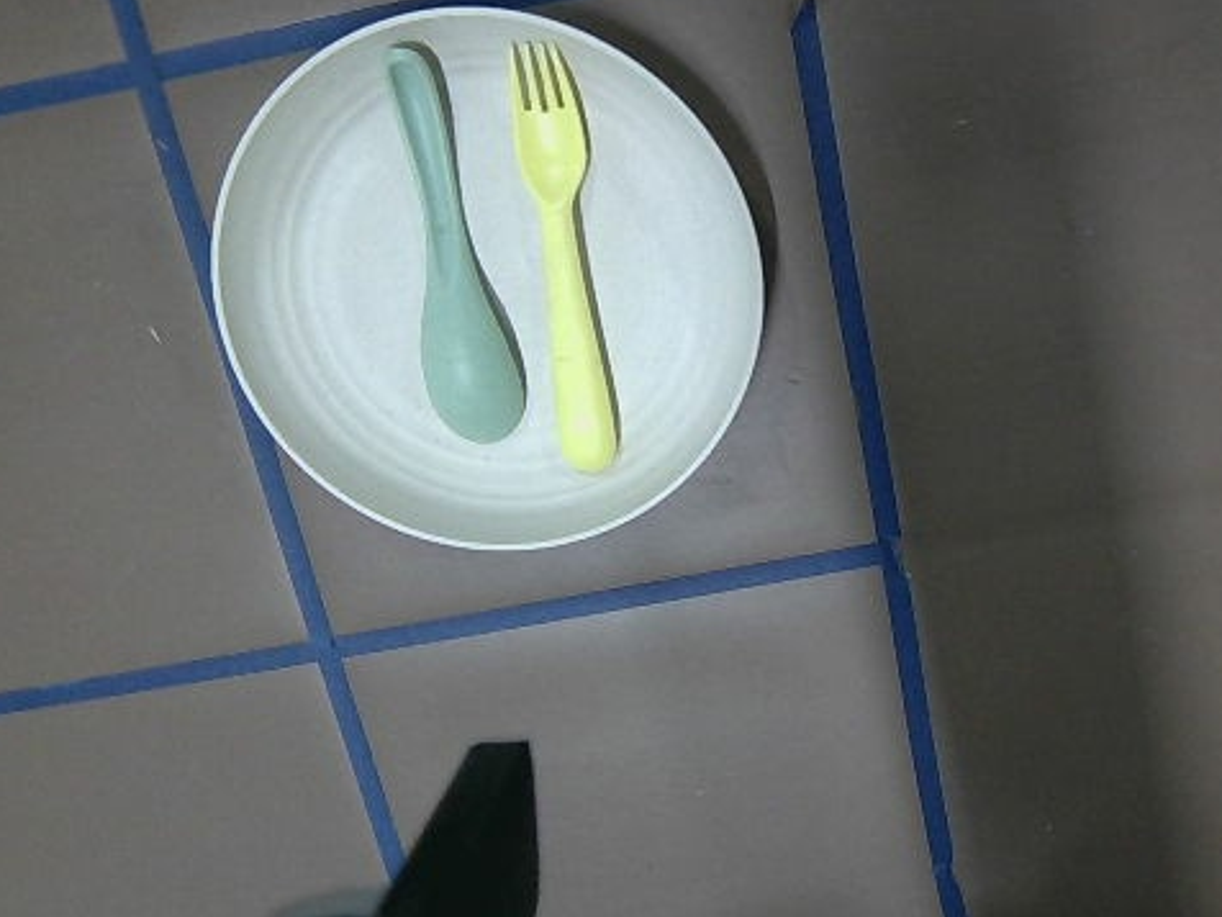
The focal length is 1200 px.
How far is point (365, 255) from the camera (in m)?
0.461
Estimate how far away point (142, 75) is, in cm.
44.3
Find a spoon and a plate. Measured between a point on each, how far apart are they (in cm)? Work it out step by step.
Spoon: at (473, 373), depth ≈ 46.3 cm
Plate: at (319, 224), depth ≈ 45.5 cm
Offset in the image plane ≈ 8.0 cm
Depth offset = 46.3 - 45.5 = 0.8 cm
Distance = sqrt(offset in the image plane^2 + depth offset^2) = sqrt(8.0^2 + 0.8^2) = 8.0 cm
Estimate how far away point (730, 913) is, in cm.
54.6
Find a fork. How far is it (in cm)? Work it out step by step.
Location: (548, 122)
Edge pixels: (539, 46), (592, 471)
Apparent span = sqrt((592 - 539)^2 + (471 - 46)^2) = 428 px
Actual span ≈ 16.1 cm
Distance = focal length * actual span / apparent span = 1200 * 16.1 / 428 = 45.1 cm
